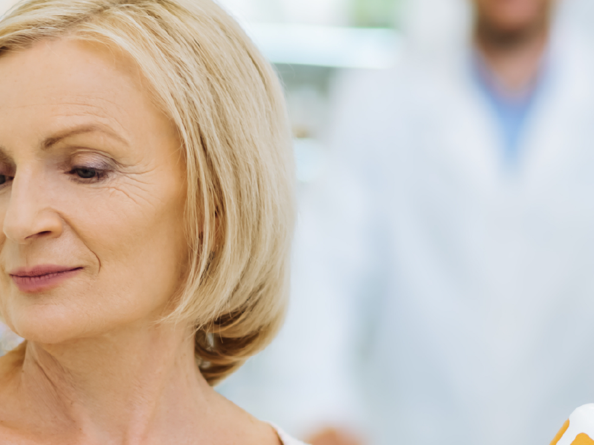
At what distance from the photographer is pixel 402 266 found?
3313 millimetres

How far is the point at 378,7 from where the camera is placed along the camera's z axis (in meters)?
4.54

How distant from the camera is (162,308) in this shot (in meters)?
1.39

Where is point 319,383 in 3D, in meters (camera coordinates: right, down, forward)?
(0.04, 0.32, 2.98)

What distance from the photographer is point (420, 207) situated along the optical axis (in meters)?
3.33

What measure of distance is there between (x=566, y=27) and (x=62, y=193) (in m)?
2.73

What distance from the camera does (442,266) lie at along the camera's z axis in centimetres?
333

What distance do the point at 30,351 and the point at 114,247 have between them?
17cm

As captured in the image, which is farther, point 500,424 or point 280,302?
point 500,424

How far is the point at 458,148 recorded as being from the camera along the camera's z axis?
10.8 feet

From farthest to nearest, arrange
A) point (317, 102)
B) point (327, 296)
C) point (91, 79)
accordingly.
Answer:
1. point (317, 102)
2. point (327, 296)
3. point (91, 79)

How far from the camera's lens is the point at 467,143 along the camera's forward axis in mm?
3302

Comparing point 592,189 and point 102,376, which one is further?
point 592,189

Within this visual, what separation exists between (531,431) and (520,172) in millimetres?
563

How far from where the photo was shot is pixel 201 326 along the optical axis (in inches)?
58.4

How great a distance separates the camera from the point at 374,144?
332 centimetres

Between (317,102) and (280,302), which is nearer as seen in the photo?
(280,302)

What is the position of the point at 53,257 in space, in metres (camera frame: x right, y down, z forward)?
(-0.21, 0.03, 1.29)

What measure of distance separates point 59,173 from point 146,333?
0.61 ft

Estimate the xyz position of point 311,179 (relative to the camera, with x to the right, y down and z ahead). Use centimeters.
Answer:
(4, -13, 456)

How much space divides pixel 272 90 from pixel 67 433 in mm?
375

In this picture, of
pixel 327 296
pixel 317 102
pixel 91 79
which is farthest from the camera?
pixel 317 102

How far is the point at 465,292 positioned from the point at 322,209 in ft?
1.19
